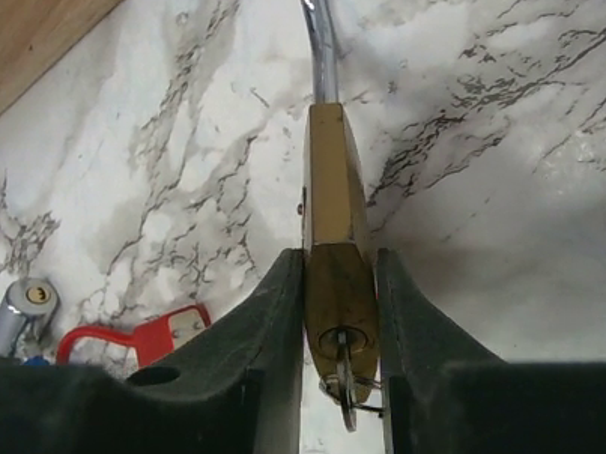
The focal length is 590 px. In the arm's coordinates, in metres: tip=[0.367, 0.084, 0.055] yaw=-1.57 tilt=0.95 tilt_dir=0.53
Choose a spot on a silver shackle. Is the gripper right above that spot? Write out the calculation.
Silver shackle: at (309, 11)
Going straight down, the gripper lands at: (428, 241)
Gap right in the image ≈ -0.037 m
Gap up in the image ≈ 0.072 m
Image right, in the arm's axes = (cos(yaw), sin(yaw)) = (cos(-1.57), sin(-1.57)) = (0.001, -1.000)
Image up, in the arm's axes = (-sin(yaw), cos(yaw)) = (1.000, 0.001)
Move = gap right × image right + gap up × image up = -0.037 × (0.001, -1.000) + 0.072 × (1.000, 0.001) = (0.072, 0.037) m
Goal = tip + move = (0.367, 0.084) + (0.072, 0.037) = (0.439, 0.121) m
Length of the move = √(0.072² + 0.037²) = 0.081 m
Lined up (within 0.02 m)? 0.081 ≥ 0.02, so no
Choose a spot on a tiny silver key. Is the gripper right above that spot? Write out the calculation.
Tiny silver key: at (348, 376)
Going straight down, the gripper lands at: (428, 241)
Gap right in the image ≈ 0.008 m, after correcting for the viewing angle (in raw pixels, the point is left of the landing spot)
Gap up in the image ≈ -0.024 m
Image right, in the arm's axes = (cos(yaw), sin(yaw)) = (cos(-1.57), sin(-1.57)) = (0.001, -1.000)
Image up, in the arm's axes = (-sin(yaw), cos(yaw)) = (1.000, 0.001)
Move = gap right × image right + gap up × image up = 0.008 × (0.001, -1.000) + (-0.024) × (1.000, 0.001) = (-0.024, -0.008) m
Goal = tip + move = (0.367, 0.084) + (-0.024, -0.008) = (0.343, 0.076) m
Length of the move = √((-0.024)² + (-0.008)²) = 0.025 m
Lined up (within 0.02 m)? 0.025 ≥ 0.02, so no
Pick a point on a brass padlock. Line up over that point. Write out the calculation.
Brass padlock: at (334, 193)
Going straight down, the gripper lands at: (428, 241)
Gap right in the image ≈ 0.005 m, after correcting for the viewing angle (in raw pixels, the point is left of the landing spot)
Gap up in the image ≈ 0.019 m
Image right, in the arm's axes = (cos(yaw), sin(yaw)) = (cos(-1.57), sin(-1.57)) = (0.001, -1.000)
Image up, in the arm's axes = (-sin(yaw), cos(yaw)) = (1.000, 0.001)
Move = gap right × image right + gap up × image up = 0.005 × (0.001, -1.000) + 0.019 × (1.000, 0.001) = (0.019, -0.005) m
Goal = tip + move = (0.367, 0.084) + (0.019, -0.005) = (0.386, 0.079) m
Length of the move = √(0.019² + (-0.005)²) = 0.01965 m
Already lined up (within 0.02 m)? 0.01965 < 0.02, so yes
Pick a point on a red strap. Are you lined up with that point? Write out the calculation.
Red strap: at (134, 337)
Going straight down, the gripper lands at: (428, 241)
Gap right in the image ≈ -0.130 m
Gap up in the image ≈ -0.051 m
Image right, in the arm's axes = (cos(yaw), sin(yaw)) = (cos(-1.57), sin(-1.57)) = (0.001, -1.000)
Image up, in the arm's axes = (-sin(yaw), cos(yaw)) = (1.000, 0.001)
Move = gap right × image right + gap up × image up = -0.130 × (0.001, -1.000) + (-0.051) × (1.000, 0.001) = (-0.051, 0.130) m
Goal = tip + move = (0.367, 0.084) + (-0.051, 0.130) = (0.316, 0.214) m
Length of the move = √((-0.051)² + 0.130²) = 0.140 m
Lined up (within 0.02 m)? 0.140 ≥ 0.02, so no
